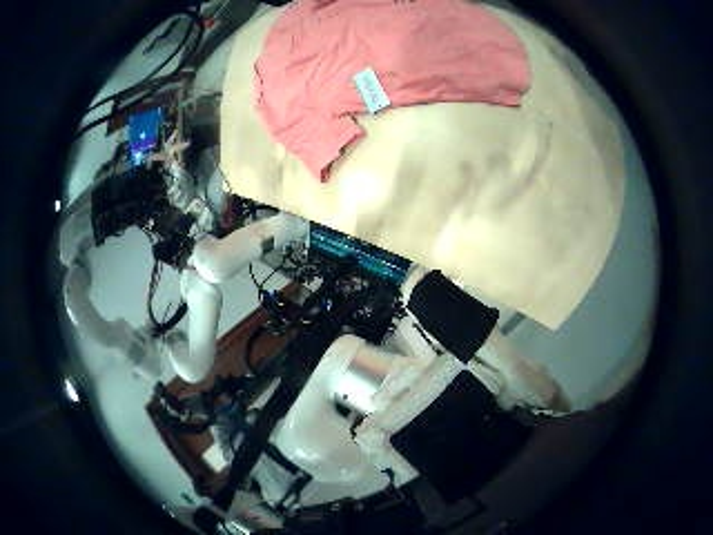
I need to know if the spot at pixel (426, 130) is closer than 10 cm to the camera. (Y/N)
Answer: N.
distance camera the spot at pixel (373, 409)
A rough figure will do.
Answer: 16 cm.
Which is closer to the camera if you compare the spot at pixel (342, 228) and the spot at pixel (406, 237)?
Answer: The spot at pixel (406, 237).
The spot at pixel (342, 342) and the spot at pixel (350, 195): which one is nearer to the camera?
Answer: The spot at pixel (342, 342).
